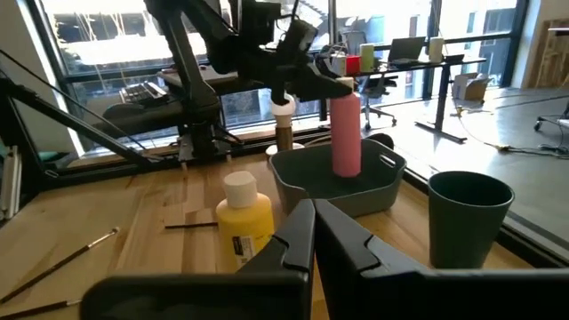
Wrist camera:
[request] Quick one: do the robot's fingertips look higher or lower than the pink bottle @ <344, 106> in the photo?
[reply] In the photo, the robot's fingertips appear lower than the pink bottle @ <344, 106>.
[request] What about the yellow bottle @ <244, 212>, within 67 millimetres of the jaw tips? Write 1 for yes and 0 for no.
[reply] 0
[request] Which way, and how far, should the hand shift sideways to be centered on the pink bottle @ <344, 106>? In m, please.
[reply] Should be 0.073 metres to the right.
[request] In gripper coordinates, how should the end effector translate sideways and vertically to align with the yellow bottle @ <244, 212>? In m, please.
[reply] You'd move 0.050 metres to the left and 0.071 metres down.
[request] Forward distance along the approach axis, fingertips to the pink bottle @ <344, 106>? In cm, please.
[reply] 35.3 centimetres forward.
